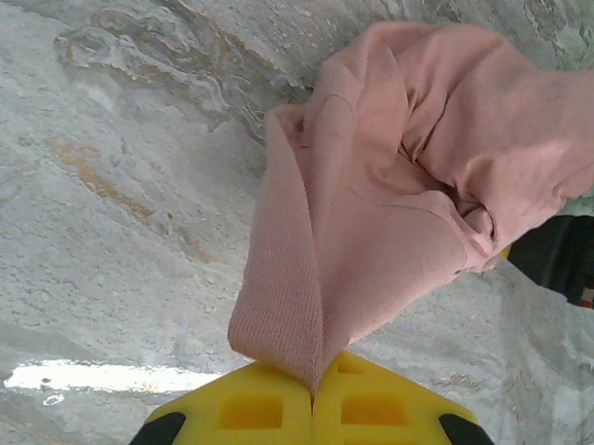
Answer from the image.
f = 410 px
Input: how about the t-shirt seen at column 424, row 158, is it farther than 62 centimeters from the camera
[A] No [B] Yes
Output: [A]
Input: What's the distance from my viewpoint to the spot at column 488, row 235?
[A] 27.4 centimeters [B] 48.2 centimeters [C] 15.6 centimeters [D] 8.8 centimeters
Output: [A]
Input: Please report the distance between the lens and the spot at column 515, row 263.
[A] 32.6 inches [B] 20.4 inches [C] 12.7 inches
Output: [C]
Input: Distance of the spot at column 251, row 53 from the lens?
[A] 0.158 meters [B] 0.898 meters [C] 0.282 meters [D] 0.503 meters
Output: [C]
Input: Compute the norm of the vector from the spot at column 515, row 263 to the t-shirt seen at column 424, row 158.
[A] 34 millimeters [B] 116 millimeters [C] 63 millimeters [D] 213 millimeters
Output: [B]
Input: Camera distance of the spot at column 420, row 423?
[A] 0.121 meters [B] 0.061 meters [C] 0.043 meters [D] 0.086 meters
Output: [B]
